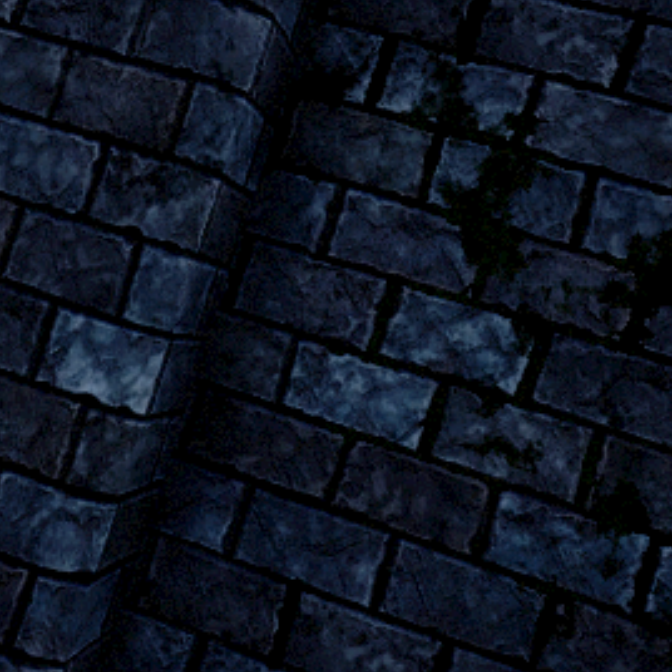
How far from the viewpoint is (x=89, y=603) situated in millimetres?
1834

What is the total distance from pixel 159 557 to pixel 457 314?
3.12ft

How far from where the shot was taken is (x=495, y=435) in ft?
6.22

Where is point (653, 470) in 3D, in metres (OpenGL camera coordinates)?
(0.74, -0.31, -1.83)

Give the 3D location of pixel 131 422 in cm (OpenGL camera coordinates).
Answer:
(-44, -19, -179)

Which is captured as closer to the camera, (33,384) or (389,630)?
(33,384)

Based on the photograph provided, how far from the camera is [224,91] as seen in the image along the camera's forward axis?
1.75m

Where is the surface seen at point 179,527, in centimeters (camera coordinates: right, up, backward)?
(-38, -47, -203)

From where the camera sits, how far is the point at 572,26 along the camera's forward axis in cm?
189

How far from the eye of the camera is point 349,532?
77.0 inches

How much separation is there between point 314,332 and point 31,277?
0.66m

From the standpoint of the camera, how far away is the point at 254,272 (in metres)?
2.01

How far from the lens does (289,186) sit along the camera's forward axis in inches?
78.9

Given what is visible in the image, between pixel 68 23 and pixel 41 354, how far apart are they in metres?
0.74

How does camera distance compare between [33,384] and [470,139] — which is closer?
[33,384]

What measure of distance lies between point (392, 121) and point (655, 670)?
1424 millimetres

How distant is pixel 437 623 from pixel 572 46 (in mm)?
1415

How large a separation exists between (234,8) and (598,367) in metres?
1.16

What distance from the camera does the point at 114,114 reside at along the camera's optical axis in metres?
1.78

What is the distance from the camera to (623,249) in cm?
185

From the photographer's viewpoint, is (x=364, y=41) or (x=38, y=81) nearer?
(x=38, y=81)
